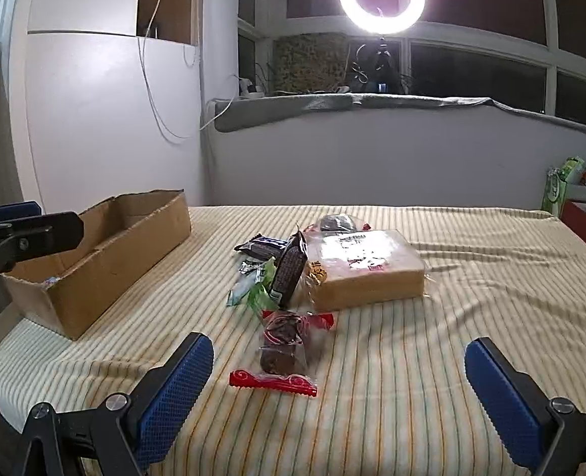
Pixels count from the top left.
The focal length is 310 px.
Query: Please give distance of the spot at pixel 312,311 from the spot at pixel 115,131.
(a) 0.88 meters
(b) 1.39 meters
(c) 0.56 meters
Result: c
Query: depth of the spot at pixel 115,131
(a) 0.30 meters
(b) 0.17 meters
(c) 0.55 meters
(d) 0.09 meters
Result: c
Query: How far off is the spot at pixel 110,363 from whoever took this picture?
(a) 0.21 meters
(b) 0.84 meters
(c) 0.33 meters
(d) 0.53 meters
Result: a
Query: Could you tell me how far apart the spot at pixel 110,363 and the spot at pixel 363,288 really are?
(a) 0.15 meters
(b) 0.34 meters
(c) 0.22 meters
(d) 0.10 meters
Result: c
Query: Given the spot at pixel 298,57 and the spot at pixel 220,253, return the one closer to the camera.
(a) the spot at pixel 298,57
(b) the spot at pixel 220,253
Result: b
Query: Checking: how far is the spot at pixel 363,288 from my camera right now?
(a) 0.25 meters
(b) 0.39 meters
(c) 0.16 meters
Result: a
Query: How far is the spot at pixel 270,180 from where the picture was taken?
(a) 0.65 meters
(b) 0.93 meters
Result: b
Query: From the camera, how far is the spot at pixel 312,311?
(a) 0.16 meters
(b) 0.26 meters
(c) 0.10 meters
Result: b
